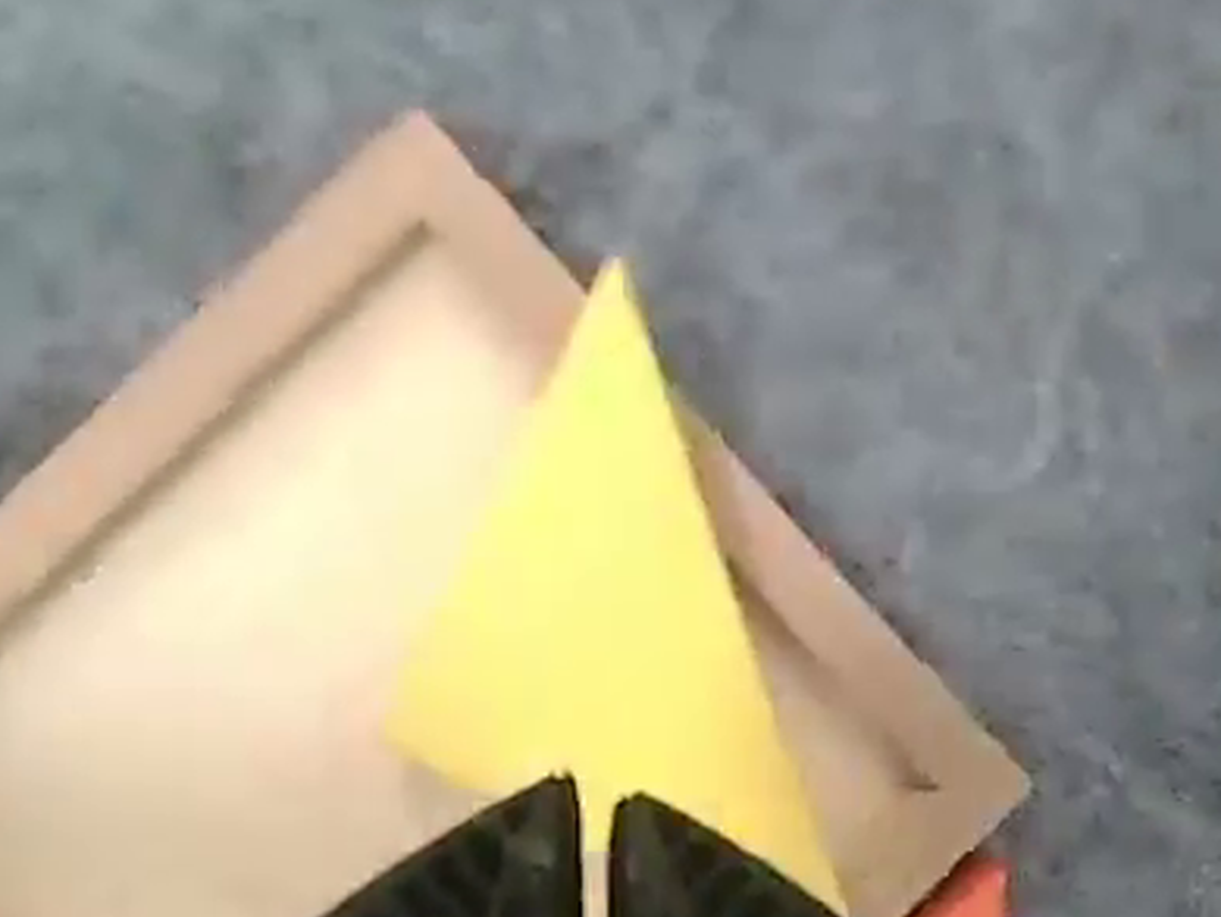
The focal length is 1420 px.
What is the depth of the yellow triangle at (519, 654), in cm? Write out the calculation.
Real size ≈ 4.9 cm
Edge pixels: (397, 696), (732, 583)
Apparent size = sqrt((732 - 397)^2 + (696 - 583)^2) = 354 px
Distance from the camera = focal length * real size / apparent size = 1420 * 4.9 / 354 = 19.7 cm
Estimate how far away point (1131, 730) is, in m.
0.213
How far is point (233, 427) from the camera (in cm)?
19.4
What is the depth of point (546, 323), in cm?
19.1
